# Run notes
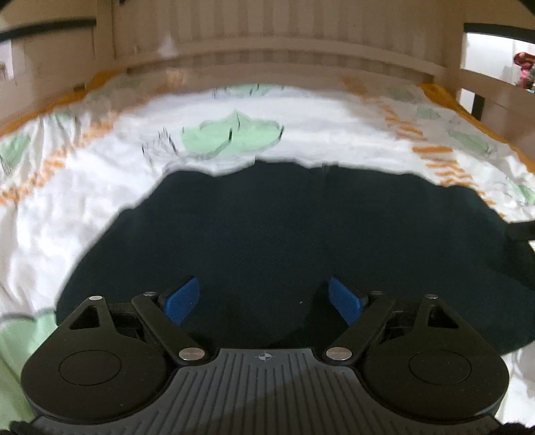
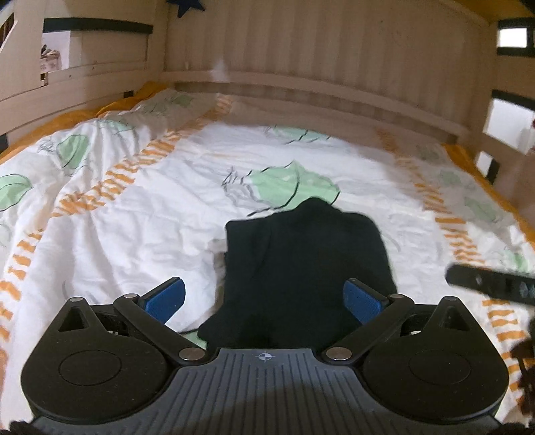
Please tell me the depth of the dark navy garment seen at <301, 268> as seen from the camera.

The dark navy garment seen at <301, 268> is at a depth of 11.0 inches.

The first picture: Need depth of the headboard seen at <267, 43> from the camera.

The camera is separated from the headboard seen at <267, 43> by 37.5 inches.

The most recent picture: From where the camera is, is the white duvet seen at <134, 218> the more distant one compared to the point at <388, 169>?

No

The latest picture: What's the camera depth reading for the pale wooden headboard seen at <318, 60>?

The pale wooden headboard seen at <318, 60> appears at a camera distance of 41.8 inches.

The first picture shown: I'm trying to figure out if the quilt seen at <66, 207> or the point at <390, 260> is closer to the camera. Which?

The quilt seen at <66, 207> and the point at <390, 260> differ in depth, and the closer of them is the point at <390, 260>.

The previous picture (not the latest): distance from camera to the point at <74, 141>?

Judging by eye, the point at <74, 141> is 20.1 inches from the camera.

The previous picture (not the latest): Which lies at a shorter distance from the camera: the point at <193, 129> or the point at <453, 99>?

Comparing how far the point at <193, 129> and the point at <453, 99> are from the camera, the nearer is the point at <193, 129>.

